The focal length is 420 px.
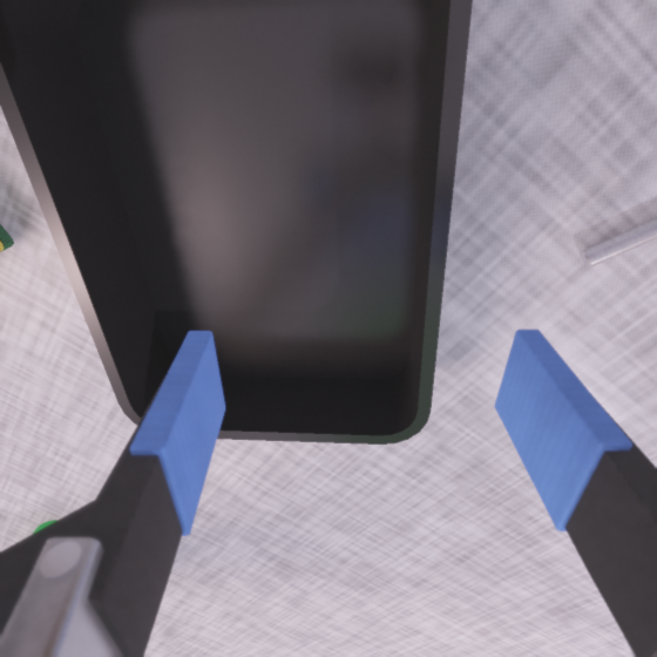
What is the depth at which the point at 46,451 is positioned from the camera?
29.5 centimetres

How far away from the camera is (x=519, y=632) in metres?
0.36

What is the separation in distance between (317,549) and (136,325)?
22.9 centimetres

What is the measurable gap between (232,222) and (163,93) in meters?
0.06

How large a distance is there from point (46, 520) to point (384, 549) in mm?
274

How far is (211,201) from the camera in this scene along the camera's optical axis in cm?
18.9

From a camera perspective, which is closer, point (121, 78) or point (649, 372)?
point (121, 78)

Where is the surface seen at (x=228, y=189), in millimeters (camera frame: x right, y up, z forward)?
(-45, 62, 186)

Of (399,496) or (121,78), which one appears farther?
(399,496)

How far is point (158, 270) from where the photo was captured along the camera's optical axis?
0.21 metres

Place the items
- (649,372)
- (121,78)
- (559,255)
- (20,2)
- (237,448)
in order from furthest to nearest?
1. (237,448)
2. (649,372)
3. (559,255)
4. (121,78)
5. (20,2)

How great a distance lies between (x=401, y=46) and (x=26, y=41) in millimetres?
129

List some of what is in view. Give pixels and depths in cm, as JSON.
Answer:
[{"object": "tray", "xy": [250, 195], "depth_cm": 18.6}]

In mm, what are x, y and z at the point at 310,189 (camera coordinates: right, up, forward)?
(-8, 61, 182)

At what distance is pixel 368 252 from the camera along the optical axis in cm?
19.5

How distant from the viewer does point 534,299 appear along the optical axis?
0.664 feet

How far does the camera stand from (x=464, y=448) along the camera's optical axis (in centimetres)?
25.7

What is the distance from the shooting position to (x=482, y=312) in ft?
0.68
